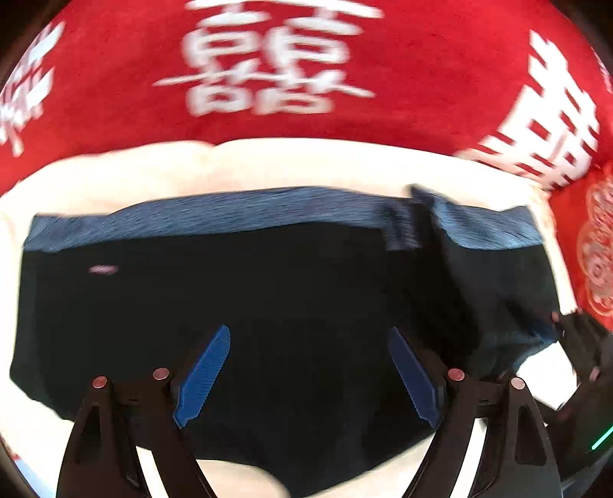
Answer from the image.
### Estimate how far from the lens the cream cloth near (268, 165) is.
Options: 0.40 m | 0.11 m | 0.75 m | 0.21 m
0.21 m

### In terms of distance from the camera, does the surface at (391, 95) exceed the surface at (156, 348)?
Options: Yes | No
Yes

### what is distance of the lighter blue ribbed waistband near (245, 215) to the camera
Options: 0.33 m | 0.16 m
0.16 m

### From this vantage point, how far off is the surface at (327, 282)?
Options: 0.17 m | 0.34 m | 0.70 m | 0.08 m
0.17 m

### Tell me which of the surface at (431, 384) and the surface at (135, 282) sits nearer to the lens.
Options: the surface at (431, 384) | the surface at (135, 282)
the surface at (431, 384)

